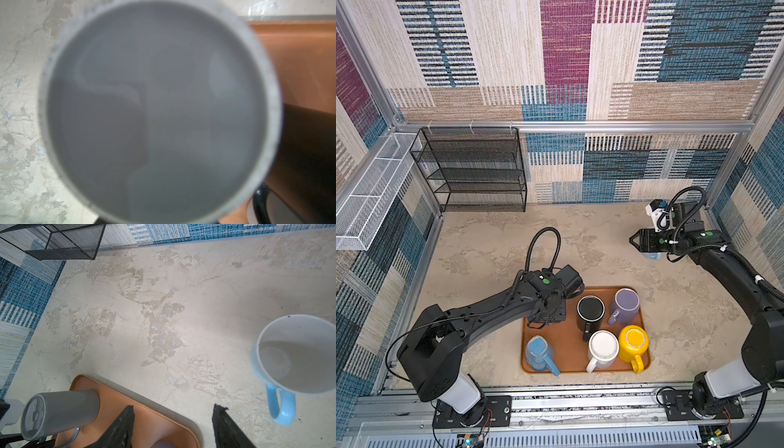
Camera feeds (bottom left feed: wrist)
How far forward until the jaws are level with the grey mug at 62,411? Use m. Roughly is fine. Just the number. 0.12
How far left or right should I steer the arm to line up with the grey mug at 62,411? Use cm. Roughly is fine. left 22
